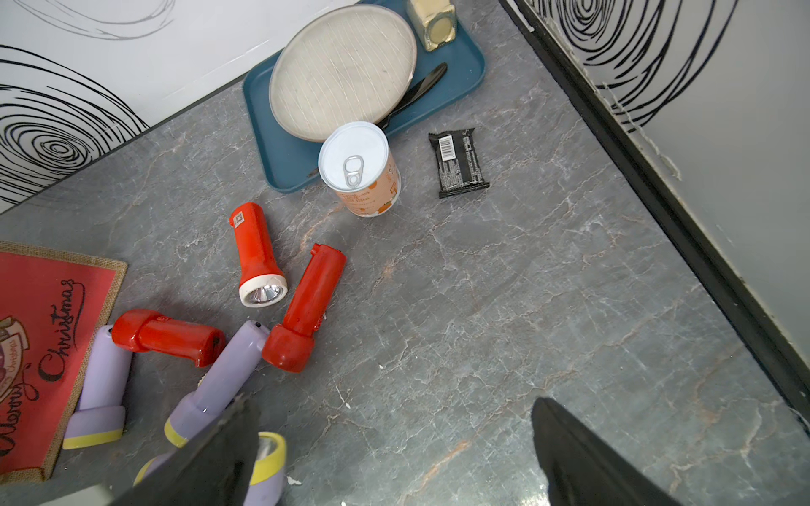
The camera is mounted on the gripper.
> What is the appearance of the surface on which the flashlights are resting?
The flashlights are resting on a grey, marble-patterned surface.
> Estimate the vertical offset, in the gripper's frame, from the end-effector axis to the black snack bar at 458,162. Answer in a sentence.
In the gripper's frame, the black snack bar at 458,162 sits relative to its pointing line, up or down, at 31 mm up.
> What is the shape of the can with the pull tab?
The can is cylindrical.
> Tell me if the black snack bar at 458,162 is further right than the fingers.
Yes
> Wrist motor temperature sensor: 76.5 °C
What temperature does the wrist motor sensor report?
The wrist motor sensor reports a temperature of 76.5 °C.
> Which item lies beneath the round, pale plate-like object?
A blue tray
